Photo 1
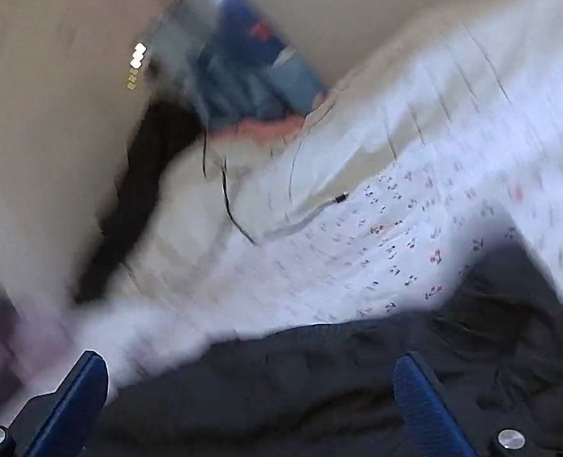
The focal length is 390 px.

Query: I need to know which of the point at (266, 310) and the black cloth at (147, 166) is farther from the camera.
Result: Farther: the black cloth at (147, 166)
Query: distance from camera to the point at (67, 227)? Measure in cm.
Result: Close to 108 centimeters.
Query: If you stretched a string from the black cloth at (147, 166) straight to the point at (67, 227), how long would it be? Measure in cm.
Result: approx 32 centimeters
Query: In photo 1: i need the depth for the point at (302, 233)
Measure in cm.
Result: About 70 centimeters from the camera.
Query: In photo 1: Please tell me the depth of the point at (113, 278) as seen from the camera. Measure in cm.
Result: The camera is 98 centimeters from the point at (113, 278).
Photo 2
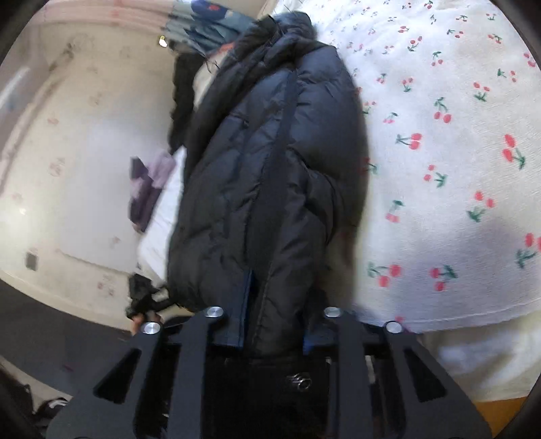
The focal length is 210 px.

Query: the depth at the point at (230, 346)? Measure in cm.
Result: 6 centimeters, roughly.
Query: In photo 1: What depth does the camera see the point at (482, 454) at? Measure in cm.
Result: About 7 centimeters.
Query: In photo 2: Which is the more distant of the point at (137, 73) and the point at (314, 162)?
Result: That's the point at (137, 73).
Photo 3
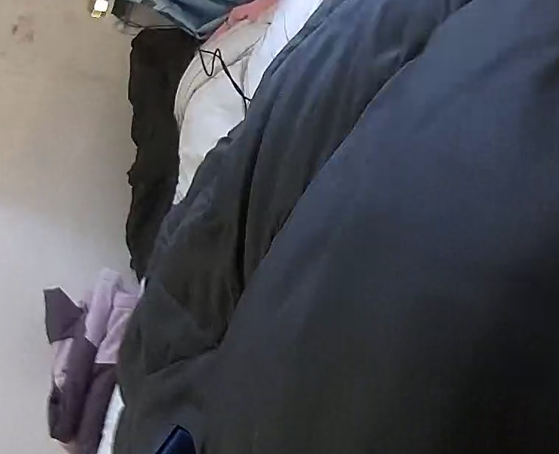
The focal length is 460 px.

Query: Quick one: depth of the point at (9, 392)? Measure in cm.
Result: 88 centimeters or so.
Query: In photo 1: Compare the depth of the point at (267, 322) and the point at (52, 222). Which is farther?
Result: The point at (52, 222).
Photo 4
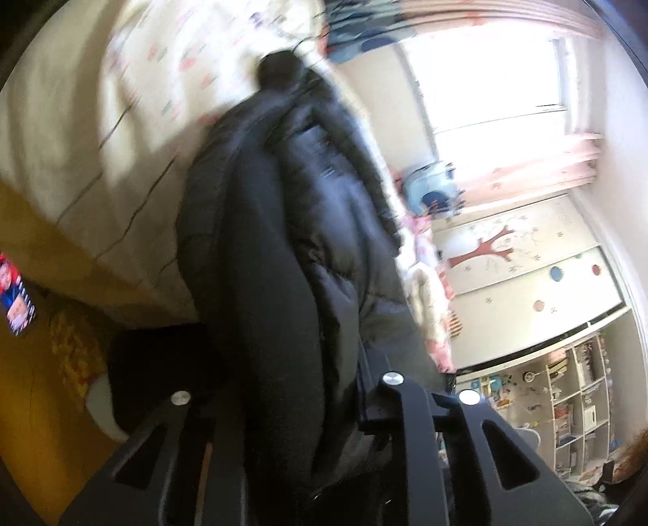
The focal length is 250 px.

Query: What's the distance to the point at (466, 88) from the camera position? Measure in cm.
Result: Close to 111 centimeters.
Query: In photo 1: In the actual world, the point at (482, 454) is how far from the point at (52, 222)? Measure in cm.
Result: About 123 centimeters, straight-line.
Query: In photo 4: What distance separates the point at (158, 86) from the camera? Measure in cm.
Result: Close to 10 centimeters.
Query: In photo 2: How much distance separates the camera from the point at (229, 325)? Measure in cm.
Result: Close to 7 centimeters.
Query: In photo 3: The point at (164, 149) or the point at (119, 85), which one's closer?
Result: the point at (164, 149)
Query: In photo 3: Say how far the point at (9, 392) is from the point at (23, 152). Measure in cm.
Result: roughly 70 centimeters
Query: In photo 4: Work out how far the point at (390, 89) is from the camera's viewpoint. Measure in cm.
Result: That's 107 centimeters.
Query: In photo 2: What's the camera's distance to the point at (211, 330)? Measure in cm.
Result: 7 centimeters, roughly.
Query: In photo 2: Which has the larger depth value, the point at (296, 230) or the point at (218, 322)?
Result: The more distant is the point at (296, 230).
